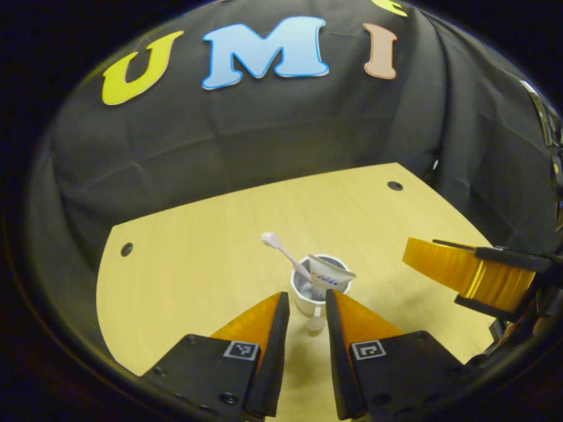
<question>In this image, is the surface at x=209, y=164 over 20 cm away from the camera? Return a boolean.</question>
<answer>True</answer>
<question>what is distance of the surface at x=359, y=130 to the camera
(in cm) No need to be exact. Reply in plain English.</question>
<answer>54 cm.</answer>
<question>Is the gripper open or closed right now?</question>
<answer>The gripper is open, with a gap between its two fingers.</answer>
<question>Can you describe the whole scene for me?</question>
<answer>A light wooden table stands in front of a black cloth backdrop decorated with large colorful letters, including a yellow U, a blue M and an I. A white cup holding a toothbrush and what looks like a toothpaste tube sits on the table. The gripper's black and orange fingers are in the foreground, and another orange and black gripper-like part is visible on the right.</answer>
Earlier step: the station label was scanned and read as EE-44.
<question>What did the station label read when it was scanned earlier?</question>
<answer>The station label read EE-44.</answer>
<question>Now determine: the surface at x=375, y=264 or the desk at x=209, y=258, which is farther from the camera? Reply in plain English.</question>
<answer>The more distant is the desk at x=209, y=258.</answer>
